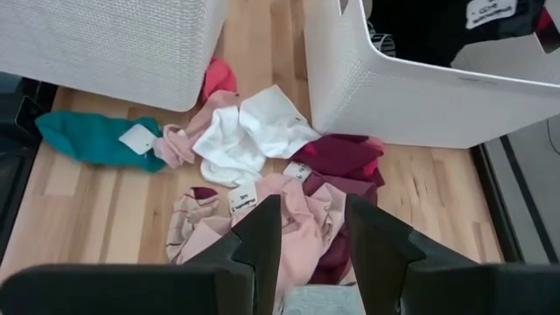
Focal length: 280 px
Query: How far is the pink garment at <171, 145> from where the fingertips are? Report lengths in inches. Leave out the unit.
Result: 11.9
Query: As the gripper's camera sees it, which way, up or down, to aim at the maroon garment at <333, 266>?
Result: down
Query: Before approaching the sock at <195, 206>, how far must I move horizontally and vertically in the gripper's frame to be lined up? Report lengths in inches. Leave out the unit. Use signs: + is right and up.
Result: -5.0, -5.2
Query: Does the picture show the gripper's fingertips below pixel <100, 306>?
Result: no
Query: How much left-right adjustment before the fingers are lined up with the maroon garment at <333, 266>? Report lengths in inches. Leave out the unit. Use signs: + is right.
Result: 2.2
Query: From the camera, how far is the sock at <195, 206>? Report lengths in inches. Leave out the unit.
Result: 14.6
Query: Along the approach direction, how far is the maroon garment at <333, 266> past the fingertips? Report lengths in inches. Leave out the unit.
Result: 8.1
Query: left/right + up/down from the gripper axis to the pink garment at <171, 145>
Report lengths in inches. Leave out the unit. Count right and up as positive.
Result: -6.1, -2.2
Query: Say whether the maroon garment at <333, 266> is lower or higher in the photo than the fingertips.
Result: lower
